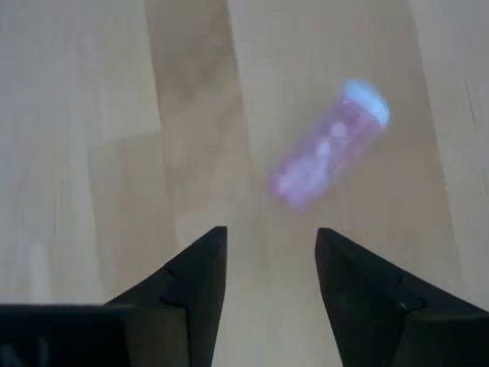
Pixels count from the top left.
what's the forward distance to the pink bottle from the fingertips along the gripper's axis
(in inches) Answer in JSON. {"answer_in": 2.8}
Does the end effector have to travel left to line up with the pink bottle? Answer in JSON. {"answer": false}
